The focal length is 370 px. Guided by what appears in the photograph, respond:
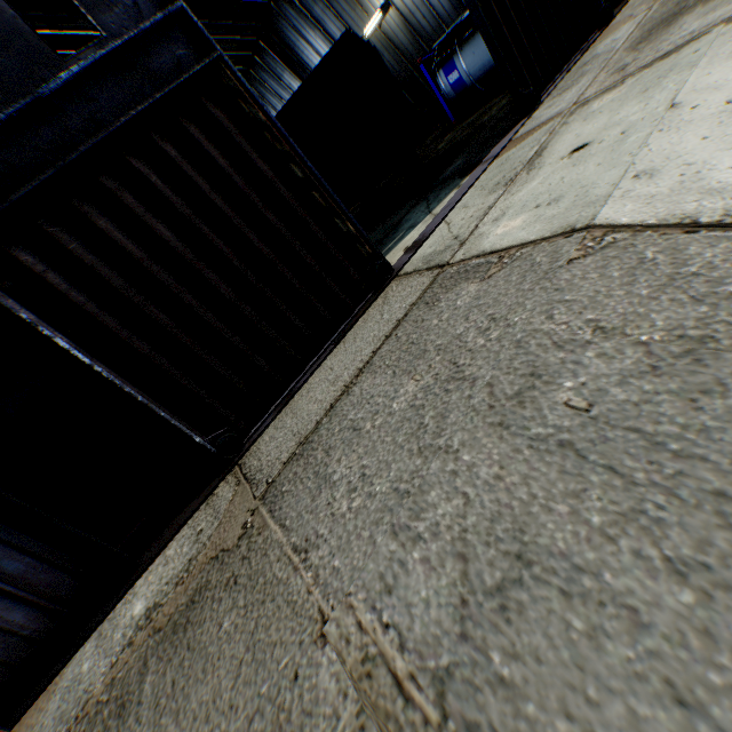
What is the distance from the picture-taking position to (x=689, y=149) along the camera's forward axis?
3.87 m

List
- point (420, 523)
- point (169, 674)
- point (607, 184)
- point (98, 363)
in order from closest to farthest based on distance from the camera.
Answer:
1. point (420, 523)
2. point (169, 674)
3. point (607, 184)
4. point (98, 363)

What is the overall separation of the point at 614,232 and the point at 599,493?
272 cm

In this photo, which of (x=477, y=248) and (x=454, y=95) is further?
(x=454, y=95)

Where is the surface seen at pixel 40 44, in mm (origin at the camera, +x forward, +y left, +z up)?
(4590, 4081, 4038)

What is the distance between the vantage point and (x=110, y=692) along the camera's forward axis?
3.79 m

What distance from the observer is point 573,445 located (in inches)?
98.2

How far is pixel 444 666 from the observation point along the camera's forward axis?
2.08 meters

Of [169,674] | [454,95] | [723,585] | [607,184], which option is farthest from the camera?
[454,95]

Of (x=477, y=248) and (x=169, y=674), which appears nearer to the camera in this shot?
(x=169, y=674)

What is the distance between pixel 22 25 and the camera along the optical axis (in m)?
4.50

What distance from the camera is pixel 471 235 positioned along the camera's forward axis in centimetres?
595

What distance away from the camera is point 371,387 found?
4.62 meters

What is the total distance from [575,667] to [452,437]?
5.12 feet

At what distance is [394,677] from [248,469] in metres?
3.75

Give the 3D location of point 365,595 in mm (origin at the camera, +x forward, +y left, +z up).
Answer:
(2578, 4, -1615)

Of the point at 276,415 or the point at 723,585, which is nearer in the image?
the point at 723,585

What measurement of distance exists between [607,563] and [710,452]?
87cm

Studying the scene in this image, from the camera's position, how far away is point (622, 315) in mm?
3018

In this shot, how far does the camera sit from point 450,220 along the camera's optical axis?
7305 millimetres

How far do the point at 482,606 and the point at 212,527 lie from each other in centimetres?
390

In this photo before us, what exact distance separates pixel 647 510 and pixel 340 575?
6.87ft

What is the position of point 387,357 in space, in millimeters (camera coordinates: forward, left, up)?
(4902, -283, 115)
